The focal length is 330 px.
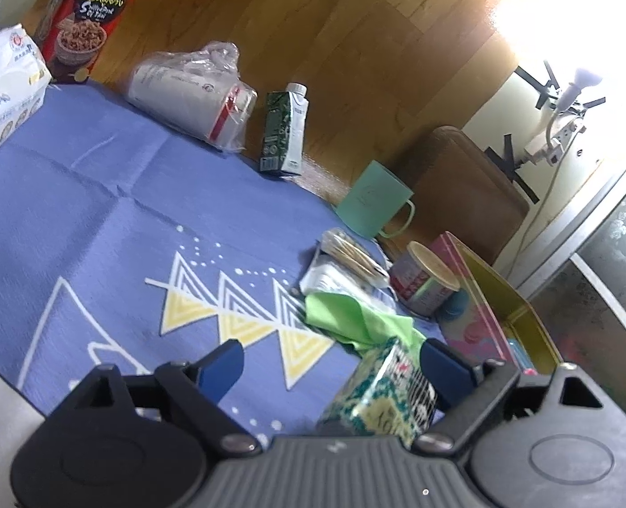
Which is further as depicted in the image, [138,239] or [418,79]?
[418,79]

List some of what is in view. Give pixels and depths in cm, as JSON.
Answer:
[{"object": "blue patterned tablecloth", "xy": [83, 192], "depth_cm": 19.3}, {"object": "brown padded chair", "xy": [467, 183], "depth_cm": 56.7}]

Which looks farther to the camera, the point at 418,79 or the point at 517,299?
the point at 517,299

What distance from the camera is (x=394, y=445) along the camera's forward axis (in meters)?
0.06

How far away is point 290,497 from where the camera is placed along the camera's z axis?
0.04m

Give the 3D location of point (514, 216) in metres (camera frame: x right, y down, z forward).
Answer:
(0.440, -0.086, 0.635)

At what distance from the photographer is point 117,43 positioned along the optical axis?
1.153 ft

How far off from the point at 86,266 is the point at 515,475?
0.673 feet

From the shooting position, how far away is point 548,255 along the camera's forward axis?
71.4cm

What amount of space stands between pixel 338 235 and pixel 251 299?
0.400 feet

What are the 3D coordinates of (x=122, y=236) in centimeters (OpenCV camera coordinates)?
(-12.6, -1.3, 19.4)

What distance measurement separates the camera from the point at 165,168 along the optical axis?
28.9 centimetres

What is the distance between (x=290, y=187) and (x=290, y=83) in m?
0.15

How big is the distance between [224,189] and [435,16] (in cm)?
41.4

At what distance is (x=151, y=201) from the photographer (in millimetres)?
239

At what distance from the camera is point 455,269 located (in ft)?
1.39

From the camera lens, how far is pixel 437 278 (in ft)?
1.20
